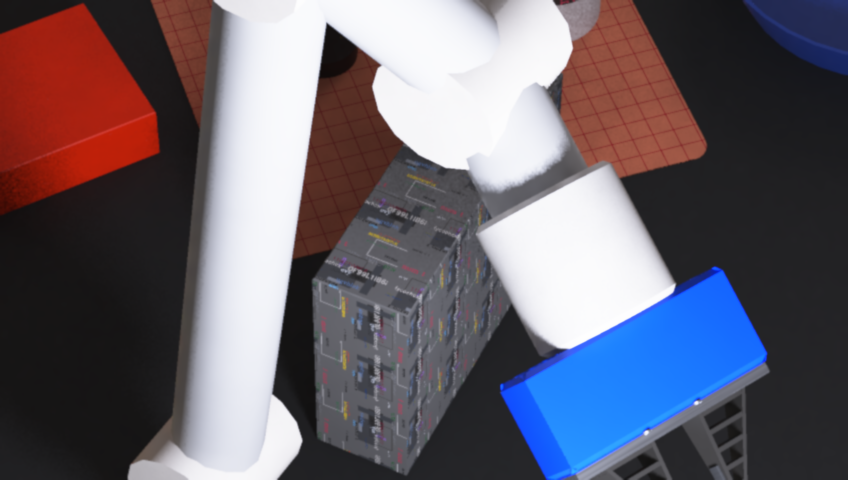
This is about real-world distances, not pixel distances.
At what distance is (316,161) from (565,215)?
622 mm

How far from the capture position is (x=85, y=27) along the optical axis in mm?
2017

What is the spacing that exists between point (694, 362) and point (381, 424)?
1.336 ft

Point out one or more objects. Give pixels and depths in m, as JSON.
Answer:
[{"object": "box", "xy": [404, 309], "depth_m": 1.708}]

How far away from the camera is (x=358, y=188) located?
1.980 metres

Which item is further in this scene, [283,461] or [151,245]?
[151,245]

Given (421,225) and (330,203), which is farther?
(330,203)

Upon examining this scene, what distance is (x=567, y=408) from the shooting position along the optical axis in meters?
1.388

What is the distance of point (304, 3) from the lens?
1.305 metres

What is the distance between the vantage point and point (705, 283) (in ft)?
4.738

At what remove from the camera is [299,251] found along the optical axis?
194.4 centimetres

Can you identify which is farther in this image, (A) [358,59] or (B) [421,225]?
(A) [358,59]

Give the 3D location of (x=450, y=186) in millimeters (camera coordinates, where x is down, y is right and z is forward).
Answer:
(-32, 16, 1769)

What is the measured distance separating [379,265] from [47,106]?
34.7cm

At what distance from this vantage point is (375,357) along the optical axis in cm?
175.1

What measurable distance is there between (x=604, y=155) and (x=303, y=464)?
0.326 m

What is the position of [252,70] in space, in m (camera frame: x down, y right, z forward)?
(-0.077, -0.078, 1.338)

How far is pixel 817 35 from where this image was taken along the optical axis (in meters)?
2.070
